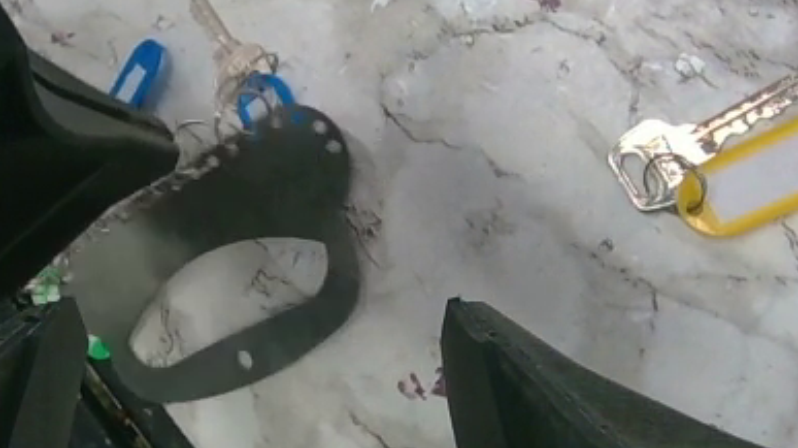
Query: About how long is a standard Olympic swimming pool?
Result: 50 metres
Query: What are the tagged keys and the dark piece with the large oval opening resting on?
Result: A pale marbled surface
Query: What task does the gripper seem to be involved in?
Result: It seems to be handling or sorting keys with coloured tags on a marbled surface.
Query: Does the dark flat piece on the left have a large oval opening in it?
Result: Yes, it does.
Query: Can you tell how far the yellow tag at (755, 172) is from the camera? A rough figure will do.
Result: From the look of it, the yellow tag at (755, 172) is 9 inches from the camera.
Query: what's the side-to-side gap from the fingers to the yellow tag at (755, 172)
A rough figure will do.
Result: Taken left-right from the claw, the yellow tag at (755, 172) is located 5 inches right.
